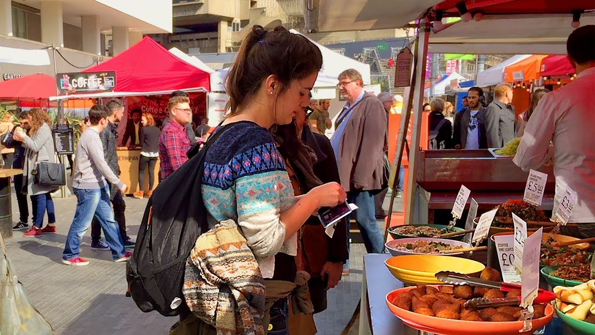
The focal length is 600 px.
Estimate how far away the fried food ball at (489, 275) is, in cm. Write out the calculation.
Edge pixels: (480, 274), (501, 276)
True size ≈ 7.2 cm
Size in the image = √((501 - 480)² + (276 - 274)²) = 21 px
Distance = focal length · true size / size in the image = 600 · 7.2 / 21 = 205.7 cm
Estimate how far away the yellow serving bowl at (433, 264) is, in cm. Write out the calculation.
Edge pixels: (386, 266), (485, 266)
True size ≈ 38.2 cm
Size in the image = 485 - 386 = 99 px
Distance = focal length · true size / size in the image = 600 · 38.2 / 99 = 231.5 cm
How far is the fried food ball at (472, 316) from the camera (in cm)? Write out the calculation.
Edge pixels: (460, 317), (482, 319)
True size ≈ 6.0 cm
Size in the image = √((482 - 460)² + (319 - 317)²) = 22 px
Distance = focal length · true size / size in the image = 600 · 6.0 / 22 = 163.6 cm
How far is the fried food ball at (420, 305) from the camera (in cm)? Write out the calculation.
Edge pixels: (411, 304), (432, 311)
True size ≈ 6.4 cm
Size in the image = √((432 - 411)² + (311 - 304)²) = 22 px
Distance = focal length · true size / size in the image = 600 · 6.4 / 22 = 174.5 cm
